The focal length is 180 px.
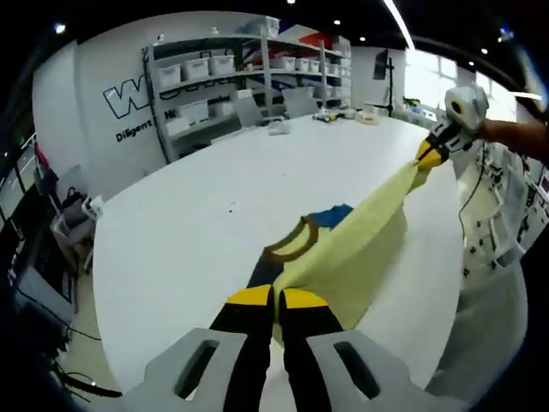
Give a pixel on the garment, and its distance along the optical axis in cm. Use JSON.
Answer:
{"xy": [343, 258], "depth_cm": 15.1}

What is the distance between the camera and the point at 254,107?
6.882 ft

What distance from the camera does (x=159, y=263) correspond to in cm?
34.4

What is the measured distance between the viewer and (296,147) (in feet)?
2.638

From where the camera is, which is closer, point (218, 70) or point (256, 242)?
point (256, 242)

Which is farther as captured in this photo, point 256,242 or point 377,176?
point 377,176

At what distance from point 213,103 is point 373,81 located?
14.364ft

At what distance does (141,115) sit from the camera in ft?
5.293

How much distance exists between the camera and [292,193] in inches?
20.23

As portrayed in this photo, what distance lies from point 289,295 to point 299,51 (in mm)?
4134

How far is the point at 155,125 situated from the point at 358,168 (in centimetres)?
243.6

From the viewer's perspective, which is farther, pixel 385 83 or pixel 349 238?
pixel 385 83

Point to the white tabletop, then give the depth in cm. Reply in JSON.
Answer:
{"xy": [197, 215], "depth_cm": 47.2}

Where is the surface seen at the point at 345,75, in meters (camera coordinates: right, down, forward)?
(1.652, -3.193, 3.431)

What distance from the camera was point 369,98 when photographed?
13.243ft

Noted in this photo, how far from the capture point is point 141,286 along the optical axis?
290 mm

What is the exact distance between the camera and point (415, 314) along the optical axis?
8.16 inches

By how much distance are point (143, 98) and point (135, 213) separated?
2101 mm

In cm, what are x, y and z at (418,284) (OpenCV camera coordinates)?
(27.2, 15.3, 25.1)
